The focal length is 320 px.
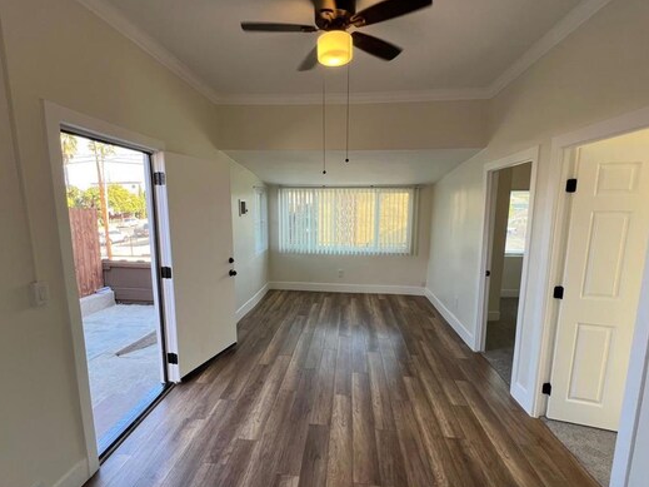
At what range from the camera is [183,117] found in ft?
9.23

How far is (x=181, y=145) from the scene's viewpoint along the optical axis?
2.82 meters

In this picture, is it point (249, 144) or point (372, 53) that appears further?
point (249, 144)

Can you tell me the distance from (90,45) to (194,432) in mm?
2509

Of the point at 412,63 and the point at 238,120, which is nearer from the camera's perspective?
the point at 412,63

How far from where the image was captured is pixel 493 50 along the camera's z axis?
2.51 meters

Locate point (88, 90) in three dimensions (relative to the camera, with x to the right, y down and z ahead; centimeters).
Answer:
(-134, -86, 178)

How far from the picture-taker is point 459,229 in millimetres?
4212

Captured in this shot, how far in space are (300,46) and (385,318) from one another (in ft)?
11.7

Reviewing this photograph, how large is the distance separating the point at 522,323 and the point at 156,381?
3187mm

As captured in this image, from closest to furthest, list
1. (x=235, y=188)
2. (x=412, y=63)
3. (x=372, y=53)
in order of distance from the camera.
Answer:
1. (x=372, y=53)
2. (x=412, y=63)
3. (x=235, y=188)

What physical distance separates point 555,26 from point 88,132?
2962 mm

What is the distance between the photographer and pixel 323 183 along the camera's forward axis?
5.68 meters

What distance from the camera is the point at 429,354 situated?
347cm

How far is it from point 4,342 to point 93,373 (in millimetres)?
1961

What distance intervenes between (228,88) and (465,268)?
3317mm

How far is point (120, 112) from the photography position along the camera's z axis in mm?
2033

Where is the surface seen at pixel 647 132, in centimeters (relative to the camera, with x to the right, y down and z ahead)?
(192, -66, 204)

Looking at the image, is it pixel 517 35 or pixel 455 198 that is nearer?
pixel 517 35

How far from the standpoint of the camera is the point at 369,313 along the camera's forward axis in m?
4.86

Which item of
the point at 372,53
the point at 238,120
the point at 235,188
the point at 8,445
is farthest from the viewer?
the point at 235,188

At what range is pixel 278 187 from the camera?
5997 millimetres

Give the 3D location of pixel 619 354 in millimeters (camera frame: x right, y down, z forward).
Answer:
(1966, 753, 2198)
